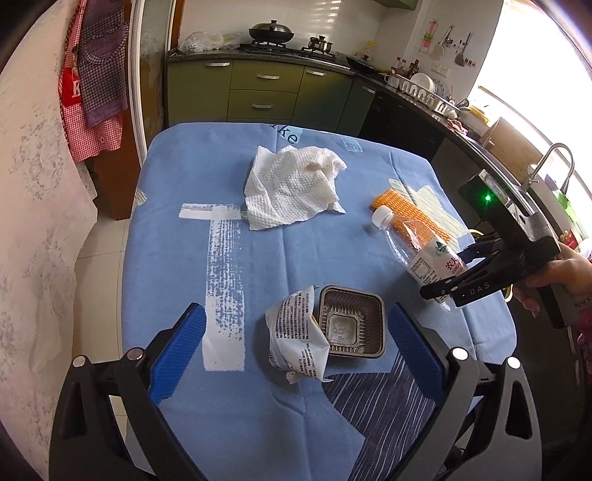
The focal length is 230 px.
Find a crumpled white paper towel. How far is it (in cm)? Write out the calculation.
Location: (292, 185)
Endpoints: (244, 188), (335, 187)
Size in pixels = sqrt((335 - 244)**2 + (188 - 187)**2) = 91 px
Real size ~ 12.7 cm
Distance = focal length * real size / size in pixels = 230 * 12.7 / 91 = 32.1 cm
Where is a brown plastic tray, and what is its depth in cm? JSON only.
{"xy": [352, 322], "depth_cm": 22.4}
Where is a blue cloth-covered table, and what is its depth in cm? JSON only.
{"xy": [229, 177], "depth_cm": 32.3}
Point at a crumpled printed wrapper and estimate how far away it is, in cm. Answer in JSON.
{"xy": [296, 340], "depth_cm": 16.7}
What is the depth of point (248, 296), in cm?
22.1
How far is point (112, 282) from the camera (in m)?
0.810
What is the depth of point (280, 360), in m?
0.162
